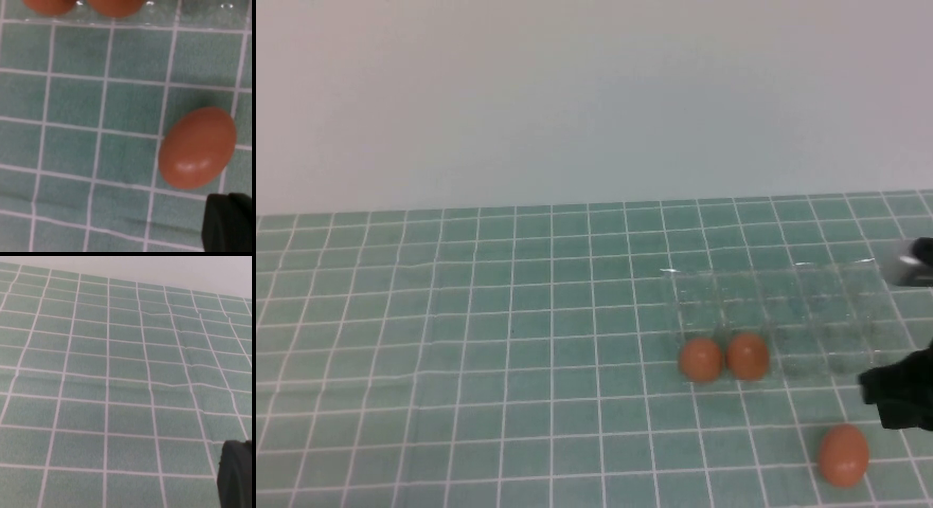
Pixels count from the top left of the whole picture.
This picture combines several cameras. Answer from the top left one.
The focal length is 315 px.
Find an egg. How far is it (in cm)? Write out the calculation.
Position in the image: (197, 147)
Edges: (165, 180), (230, 116)
Apparent size = √((230 − 165)² + (180 − 116)²) = 91 px
Physical size ≈ 6.5 cm
Distance = focal length × physical size / apparent size = 315 × 6.5 / 91 = 22.5 cm
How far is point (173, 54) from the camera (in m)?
0.253
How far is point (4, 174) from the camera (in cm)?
29.5
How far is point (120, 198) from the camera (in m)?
0.275
